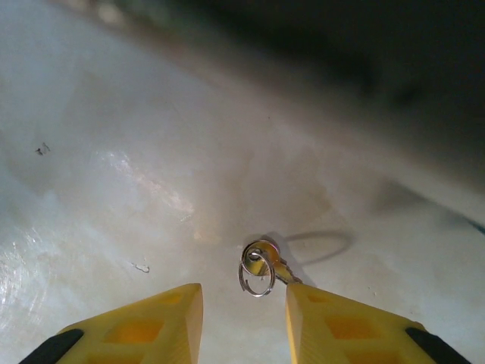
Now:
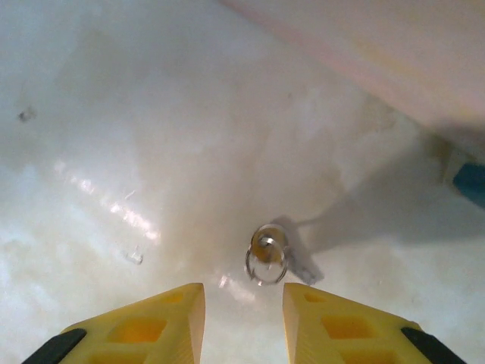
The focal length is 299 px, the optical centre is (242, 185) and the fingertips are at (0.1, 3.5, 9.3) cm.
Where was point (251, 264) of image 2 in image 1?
[244, 275]
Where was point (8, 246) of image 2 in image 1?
[41, 257]
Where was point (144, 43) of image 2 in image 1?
[130, 81]
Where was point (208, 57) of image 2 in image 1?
[188, 89]
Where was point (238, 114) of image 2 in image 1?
[221, 140]
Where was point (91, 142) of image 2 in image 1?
[96, 170]
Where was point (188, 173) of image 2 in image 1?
[181, 194]
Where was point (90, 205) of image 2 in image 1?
[102, 224]
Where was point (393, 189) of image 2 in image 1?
[381, 206]
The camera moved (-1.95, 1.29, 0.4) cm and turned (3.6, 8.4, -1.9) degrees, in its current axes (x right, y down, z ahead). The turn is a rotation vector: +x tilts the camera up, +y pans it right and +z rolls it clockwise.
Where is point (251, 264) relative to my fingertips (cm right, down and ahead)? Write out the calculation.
Same point in image 1: (244, 275)
Lens distortion: small
Without the rotation = (244, 275) rotated by (-3.6, -8.4, 1.9) degrees = (196, 296)
Disparity in x = 196 - 251 = -55 px
Pixels from centre = 196 - 242 = -46 px
Depth = (focal length * move right - pixels from centre * move ahead) / disparity = (299 * (-1.95) - (-46) * 0.4) / (-55) = (-583.05 - (-18.4)) / (-55) = -564.65 / (-55) = 10.3 cm
Right of the camera = (x - centre x) * depth / focal length = (251 - 242) * 10.3 / 299 = 0.3 cm
Down from the camera = (y - centre y) * depth / focal length = (264 - 185) * 10.3 / 299 = 2.7 cm
From the fingertips = (right, down, depth) - fingertips = (0.3, 2.7, 10.3) - (0.1, 3.5, 9.3) = (0.2, -0.8, 1.0) cm
If I closed now, would that point be between the fingertips? maybe
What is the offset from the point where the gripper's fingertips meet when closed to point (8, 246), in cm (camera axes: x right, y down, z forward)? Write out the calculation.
Same point in image 1: (41, 257)
Lens distortion: small
Without the rotation = (41, 257) rotated by (-3.6, -8.4, 1.9) degrees = (-38, 279)
Disparity in x = -38 - 8 = -46 px
Pixels from centre = -38 - 242 = -280 px
Depth = (focal length * move right - pixels from centre * move ahead) / disparity = (299 * (-1.95) - (-280) * 0.4) / (-46) = (-583.05 - (-112)) / (-46) = -471.05 / (-46) = 10.2 cm
Right of the camera = (x - centre x) * depth / focal length = (8 - 242) * 10.2 / 299 = -8.0 cm
Down from the camera = (y - centre y) * depth / focal length = (246 - 185) * 10.2 / 299 = 2.1 cm
From the fingertips = (right, down, depth) - fingertips = (-8.0, 2.1, 10.2) - (0.1, 3.5, 9.3) = (-8.1, -1.4, 0.9) cm
If I closed now, would that point be between the fingertips? no
